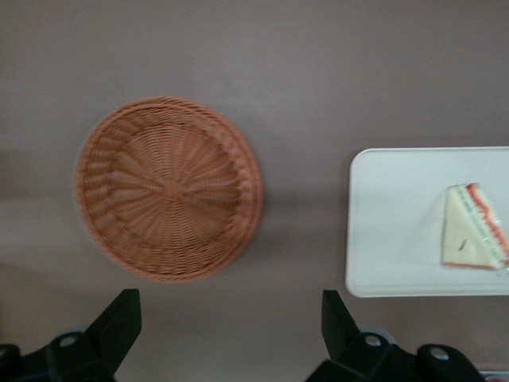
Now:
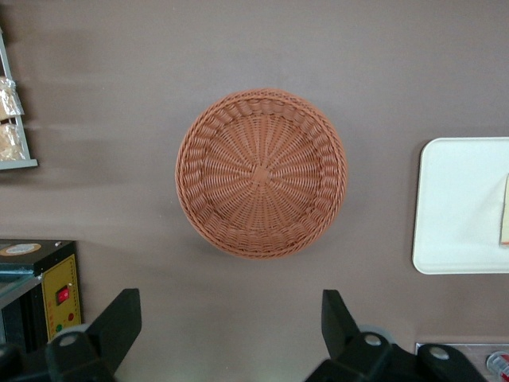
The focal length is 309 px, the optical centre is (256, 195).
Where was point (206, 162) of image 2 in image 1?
[114, 176]
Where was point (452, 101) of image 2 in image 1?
[384, 107]
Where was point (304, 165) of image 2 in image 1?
[220, 179]
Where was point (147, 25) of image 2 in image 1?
[43, 25]
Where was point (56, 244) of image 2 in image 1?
out of view
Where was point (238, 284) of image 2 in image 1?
[159, 306]
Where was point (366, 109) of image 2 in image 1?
[288, 117]
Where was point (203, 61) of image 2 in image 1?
[107, 66]
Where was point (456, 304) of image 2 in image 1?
[396, 328]
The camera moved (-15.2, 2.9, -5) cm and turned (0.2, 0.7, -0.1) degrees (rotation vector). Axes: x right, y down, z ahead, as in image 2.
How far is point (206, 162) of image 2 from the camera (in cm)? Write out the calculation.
In image 1: (114, 176)
Lens distortion: small
Corrected for the turn = (114, 176) rotated by (-0.2, -0.7, 0.1) degrees = (109, 177)
Parallax in x = 109 - 206 = -97 px
Pixels from centre = 109 - 256 = -147 px
Depth = (focal length * move right - pixels from centre * move ahead) / parallax = (309 * (-15.2) - (-147) * (-5)) / (-97) = (-4696.8 - 735) / (-97) = -5431.8 / (-97) = 56.0 cm
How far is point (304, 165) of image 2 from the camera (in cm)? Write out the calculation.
In image 1: (220, 179)
Lens distortion: small
Corrected for the turn = (220, 179) rotated by (-0.2, -0.7, 0.1) degrees = (216, 180)
Parallax in x = 216 - 304 = -88 px
Pixels from centre = 216 - 256 = -40 px
Depth = (focal length * move right - pixels from centre * move ahead) / parallax = (309 * (-15.2) - (-40) * (-5)) / (-88) = (-4696.8 - 200) / (-88) = -4896.8 / (-88) = 55.6 cm
